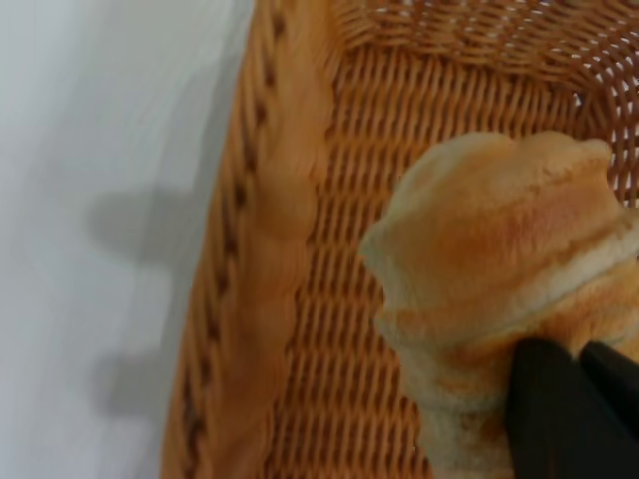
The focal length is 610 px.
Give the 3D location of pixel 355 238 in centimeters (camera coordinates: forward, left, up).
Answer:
(26.5, -1.3, 0.4)

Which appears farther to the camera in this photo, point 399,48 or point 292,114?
point 399,48

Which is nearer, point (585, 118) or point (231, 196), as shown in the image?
point (231, 196)

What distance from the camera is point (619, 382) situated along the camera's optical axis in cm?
10.7

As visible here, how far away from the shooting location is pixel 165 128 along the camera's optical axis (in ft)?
0.873

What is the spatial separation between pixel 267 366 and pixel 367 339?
0.047 metres

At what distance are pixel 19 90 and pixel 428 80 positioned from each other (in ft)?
0.569

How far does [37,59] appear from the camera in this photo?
25.6 centimetres

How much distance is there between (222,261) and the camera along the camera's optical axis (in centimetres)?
19.9

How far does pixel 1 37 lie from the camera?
25.3 cm

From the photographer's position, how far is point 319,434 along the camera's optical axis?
0.259m

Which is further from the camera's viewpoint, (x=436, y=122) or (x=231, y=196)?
(x=436, y=122)

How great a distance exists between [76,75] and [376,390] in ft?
0.605

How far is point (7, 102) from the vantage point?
0.253 metres

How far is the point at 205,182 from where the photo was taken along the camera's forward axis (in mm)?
269

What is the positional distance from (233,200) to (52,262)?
0.334 ft

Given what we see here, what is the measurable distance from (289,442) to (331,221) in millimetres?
96

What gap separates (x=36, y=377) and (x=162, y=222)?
8.1cm

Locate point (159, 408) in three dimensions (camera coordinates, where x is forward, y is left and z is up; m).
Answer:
(0.261, 0.071, -0.069)

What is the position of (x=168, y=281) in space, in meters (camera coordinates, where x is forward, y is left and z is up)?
(0.264, 0.068, -0.015)

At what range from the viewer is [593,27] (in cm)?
25.5
